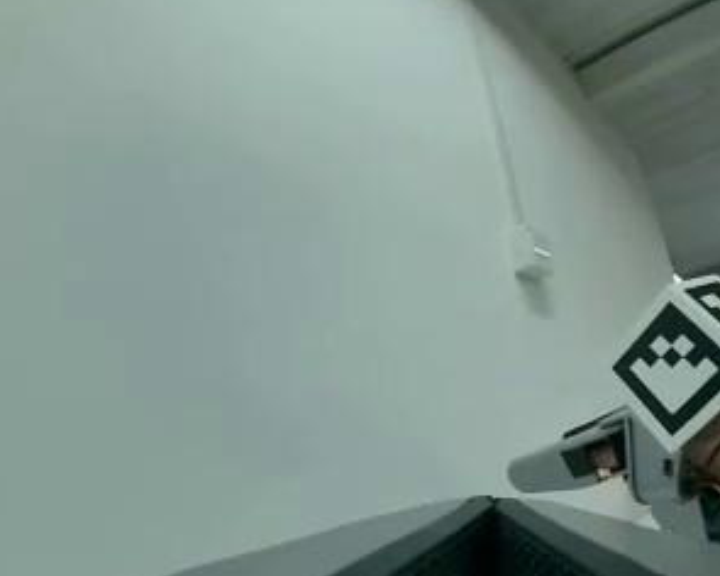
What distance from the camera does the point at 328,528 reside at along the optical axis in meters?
0.31

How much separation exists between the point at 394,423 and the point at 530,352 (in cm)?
30.9

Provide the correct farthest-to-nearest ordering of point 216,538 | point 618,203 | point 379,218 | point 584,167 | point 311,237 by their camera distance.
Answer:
point 618,203 → point 584,167 → point 379,218 → point 311,237 → point 216,538

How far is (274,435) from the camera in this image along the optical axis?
1.047ft

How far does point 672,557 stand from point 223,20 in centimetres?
57.8

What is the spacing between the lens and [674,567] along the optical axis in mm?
41

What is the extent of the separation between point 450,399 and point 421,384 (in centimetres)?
5.0

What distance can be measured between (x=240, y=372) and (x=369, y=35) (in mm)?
554

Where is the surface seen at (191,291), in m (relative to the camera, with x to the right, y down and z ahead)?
(-0.142, 0.002, 0.323)

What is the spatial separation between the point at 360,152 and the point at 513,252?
319 millimetres

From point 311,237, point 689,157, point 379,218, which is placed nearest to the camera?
point 311,237

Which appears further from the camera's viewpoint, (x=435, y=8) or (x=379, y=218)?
(x=435, y=8)

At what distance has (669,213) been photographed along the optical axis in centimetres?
278.5

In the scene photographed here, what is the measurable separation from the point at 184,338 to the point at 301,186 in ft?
0.65

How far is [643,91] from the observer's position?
1.53m

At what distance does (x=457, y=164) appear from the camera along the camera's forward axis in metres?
0.60

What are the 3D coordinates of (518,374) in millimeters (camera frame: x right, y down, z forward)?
(241, 137, 527)

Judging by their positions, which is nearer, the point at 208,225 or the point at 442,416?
the point at 208,225

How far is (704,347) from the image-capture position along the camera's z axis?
119mm

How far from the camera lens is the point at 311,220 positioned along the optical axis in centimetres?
40.9

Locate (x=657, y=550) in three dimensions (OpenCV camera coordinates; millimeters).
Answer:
(57, 56, 48)

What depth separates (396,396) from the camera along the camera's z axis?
15.62 inches

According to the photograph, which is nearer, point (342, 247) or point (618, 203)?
point (342, 247)
